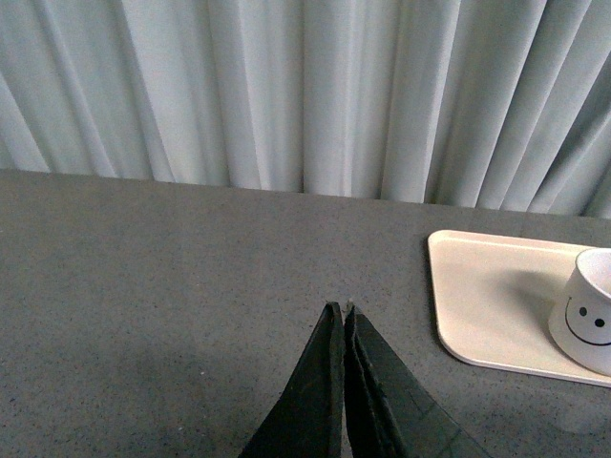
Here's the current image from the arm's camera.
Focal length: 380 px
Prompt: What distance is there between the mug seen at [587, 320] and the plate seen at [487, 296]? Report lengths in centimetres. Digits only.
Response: 10.9

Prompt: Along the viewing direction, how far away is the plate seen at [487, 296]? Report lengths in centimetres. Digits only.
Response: 43.2

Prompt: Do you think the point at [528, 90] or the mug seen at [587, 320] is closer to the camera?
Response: mug seen at [587, 320]

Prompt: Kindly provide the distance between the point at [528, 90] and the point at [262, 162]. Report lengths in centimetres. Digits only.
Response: 39.1

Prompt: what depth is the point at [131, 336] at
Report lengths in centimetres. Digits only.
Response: 37.9

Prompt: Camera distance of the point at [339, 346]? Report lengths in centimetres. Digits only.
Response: 8.0

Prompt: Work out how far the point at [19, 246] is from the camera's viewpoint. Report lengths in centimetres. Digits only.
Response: 50.9

